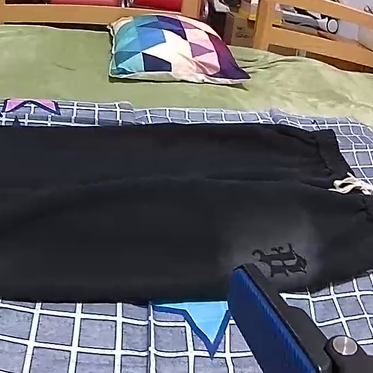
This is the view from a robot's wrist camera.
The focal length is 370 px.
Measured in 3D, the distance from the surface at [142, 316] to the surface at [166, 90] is 0.62 m.
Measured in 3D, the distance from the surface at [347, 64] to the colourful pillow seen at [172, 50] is 0.88 m.
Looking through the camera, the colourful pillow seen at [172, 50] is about 0.91 m away.
